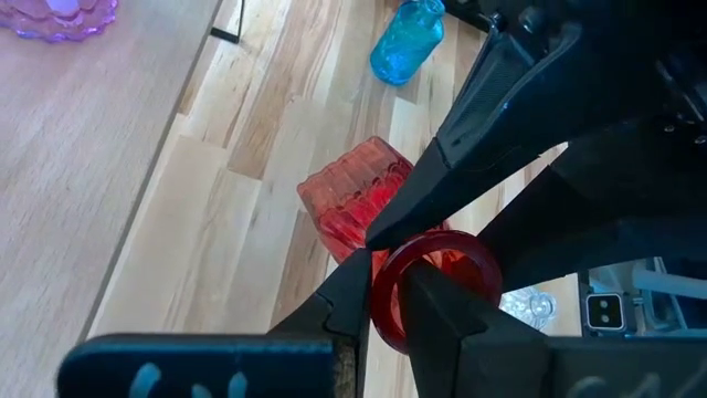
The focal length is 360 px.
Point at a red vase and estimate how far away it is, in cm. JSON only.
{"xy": [347, 192], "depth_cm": 12.8}
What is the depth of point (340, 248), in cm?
12.1
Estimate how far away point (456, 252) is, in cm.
9.6
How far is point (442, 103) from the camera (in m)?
0.509
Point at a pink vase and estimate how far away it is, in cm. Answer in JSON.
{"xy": [50, 20], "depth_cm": 18.8}
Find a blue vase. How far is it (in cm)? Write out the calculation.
Position in the image: (413, 34)
Edge pixels: (388, 27), (430, 52)
Size in pixels = sqrt((430 - 388)**2 + (52 - 27)**2) = 49 px
Real size ~ 5.9 cm
Distance = focal length * real size / size in pixels = 360 * 5.9 / 49 = 43.3 cm
